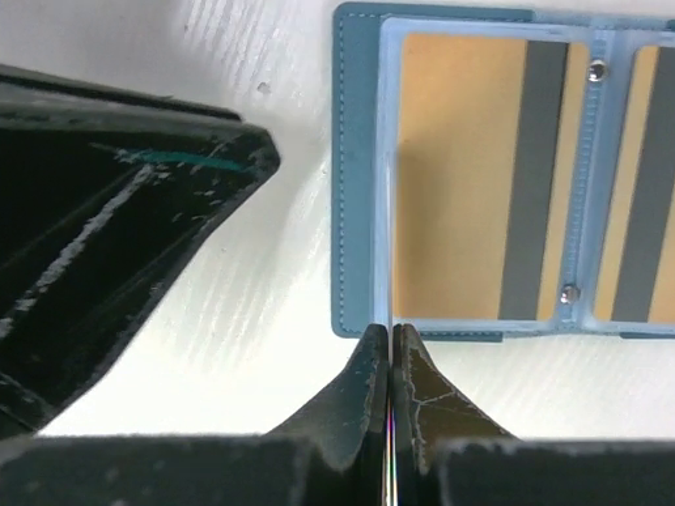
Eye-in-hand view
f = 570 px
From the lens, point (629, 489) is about 30 mm away.
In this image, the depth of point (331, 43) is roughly 170 mm.
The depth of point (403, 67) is 160 mm.
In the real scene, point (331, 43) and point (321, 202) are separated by 48 mm, point to point.
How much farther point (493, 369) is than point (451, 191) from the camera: 28 mm.
